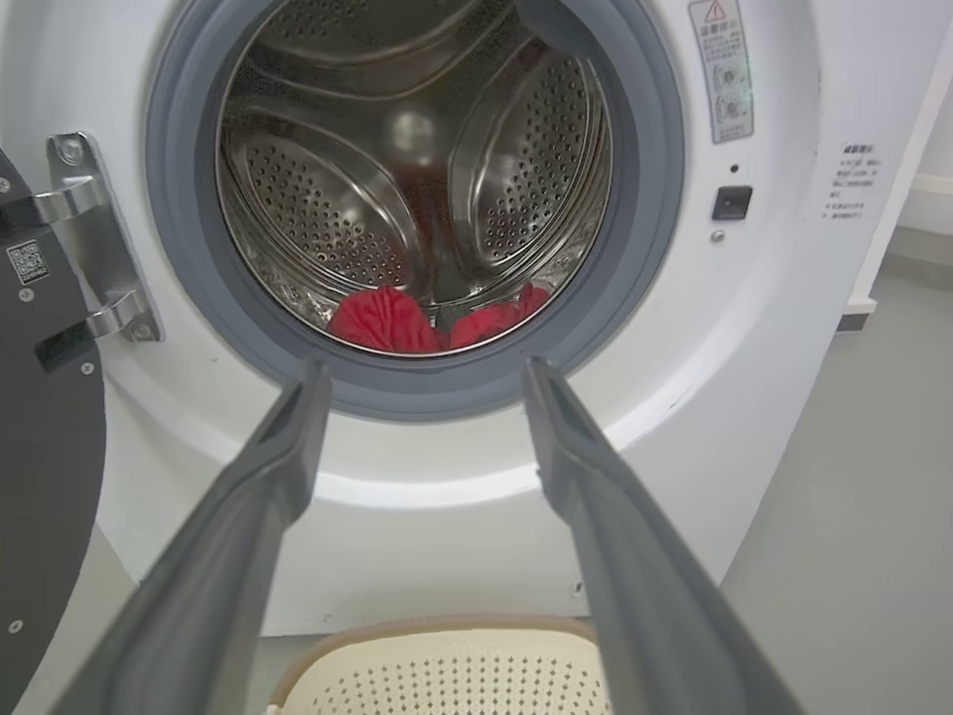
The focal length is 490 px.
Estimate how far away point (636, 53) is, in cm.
27.2
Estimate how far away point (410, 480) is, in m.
0.438
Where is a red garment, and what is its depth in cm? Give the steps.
Pixel: (376, 321)
Edges: (336, 309), (431, 326)
Size in pixels = sqrt((431 - 336)^2 + (326 - 309)^2) = 97 px
Real size: about 10.9 cm
Depth = focal length * real size / size in pixels = 490 * 10.9 / 97 = 55.1 cm
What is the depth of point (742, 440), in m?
0.408
